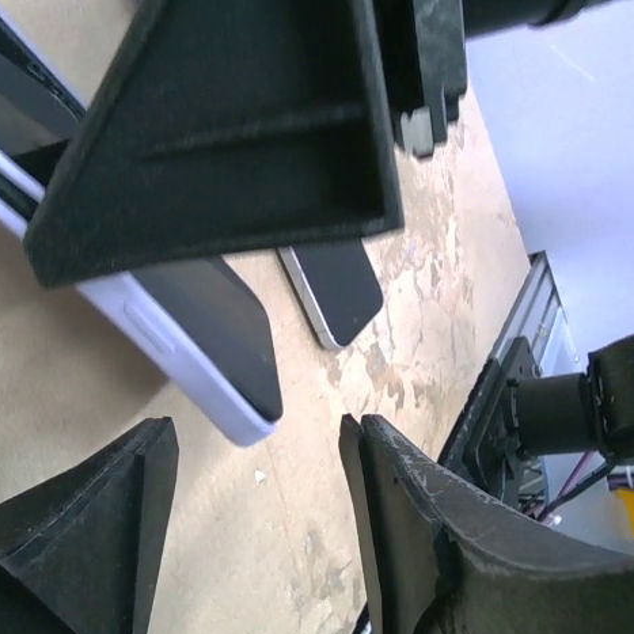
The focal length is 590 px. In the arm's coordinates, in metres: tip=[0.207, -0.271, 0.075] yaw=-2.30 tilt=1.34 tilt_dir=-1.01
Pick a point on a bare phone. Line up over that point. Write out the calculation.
Bare phone: pixel (327, 268)
Where the gripper would land: (213, 439)
Offset right in the picture ≈ 0.108 m
Offset up in the picture ≈ 0.109 m
Picture right, in the arm's axes = (cos(yaw), sin(yaw)) = (cos(-2.30), sin(-2.30)) = (-0.666, -0.746)
Picture up, in the arm's axes = (-sin(yaw), cos(yaw)) = (0.746, -0.666)
Move = offset right * picture right + offset up * picture up = 0.108 * (-0.666, -0.746) + 0.109 * (0.746, -0.666) = (0.009, -0.153) m
Goal = tip + move = (0.207, -0.271) + (0.009, -0.153) = (0.216, -0.424) m
Length of the move = sqrt(0.009^2 + (-0.153)^2) = 0.153 m
Already lined up (within 0.02 m)? 0.153 >= 0.02, so no
